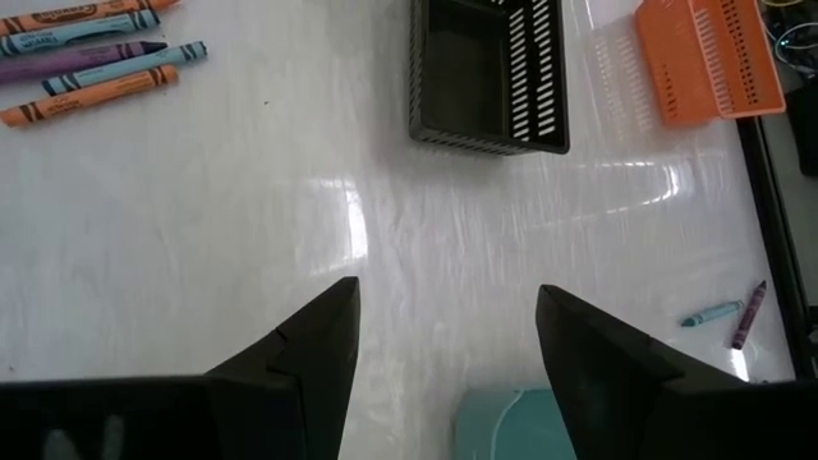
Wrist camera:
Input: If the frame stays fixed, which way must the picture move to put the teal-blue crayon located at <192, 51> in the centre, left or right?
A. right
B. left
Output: A. right
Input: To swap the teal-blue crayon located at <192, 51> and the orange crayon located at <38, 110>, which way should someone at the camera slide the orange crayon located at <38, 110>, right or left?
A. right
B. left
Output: A. right
